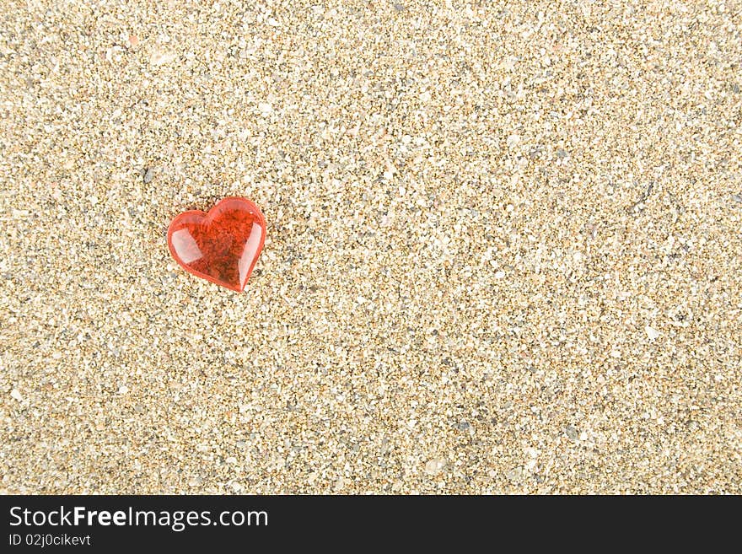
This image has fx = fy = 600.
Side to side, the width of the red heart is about two centimetres.
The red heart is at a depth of fourteen centimetres.
